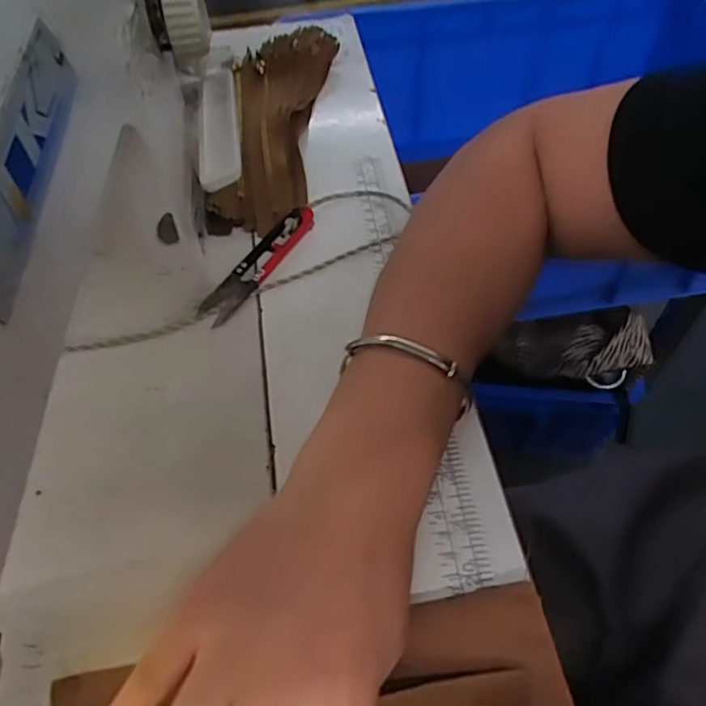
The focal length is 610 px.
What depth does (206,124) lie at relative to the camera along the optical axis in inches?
14.41

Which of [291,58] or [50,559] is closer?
[50,559]

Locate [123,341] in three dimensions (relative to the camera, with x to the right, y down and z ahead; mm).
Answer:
(-136, -7, 358)

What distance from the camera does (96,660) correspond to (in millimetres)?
263

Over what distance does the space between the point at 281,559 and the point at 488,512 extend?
120 millimetres

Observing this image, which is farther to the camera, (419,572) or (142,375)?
(142,375)

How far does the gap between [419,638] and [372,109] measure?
14.97 inches

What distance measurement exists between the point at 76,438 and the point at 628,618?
1.197ft

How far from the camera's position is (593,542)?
0.432 metres

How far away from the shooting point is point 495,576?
277 mm

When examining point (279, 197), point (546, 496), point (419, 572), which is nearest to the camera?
point (419, 572)

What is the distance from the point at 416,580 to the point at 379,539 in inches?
2.52

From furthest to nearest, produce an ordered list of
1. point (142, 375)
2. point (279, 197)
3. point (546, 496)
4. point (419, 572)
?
point (546, 496)
point (279, 197)
point (142, 375)
point (419, 572)

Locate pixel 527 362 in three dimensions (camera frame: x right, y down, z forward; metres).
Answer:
(0.232, 0.012, 0.807)

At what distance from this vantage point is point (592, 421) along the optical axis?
2.691 ft

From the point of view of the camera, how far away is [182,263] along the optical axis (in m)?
0.339

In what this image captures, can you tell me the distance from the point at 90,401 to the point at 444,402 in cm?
19.9

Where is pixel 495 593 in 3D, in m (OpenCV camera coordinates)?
(0.064, 0.108, 0.271)

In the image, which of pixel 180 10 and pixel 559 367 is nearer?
pixel 180 10

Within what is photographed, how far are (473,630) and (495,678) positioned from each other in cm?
2.0

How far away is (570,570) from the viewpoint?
1.384 feet

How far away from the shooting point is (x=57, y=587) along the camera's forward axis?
279 millimetres

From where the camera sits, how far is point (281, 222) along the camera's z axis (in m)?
0.401
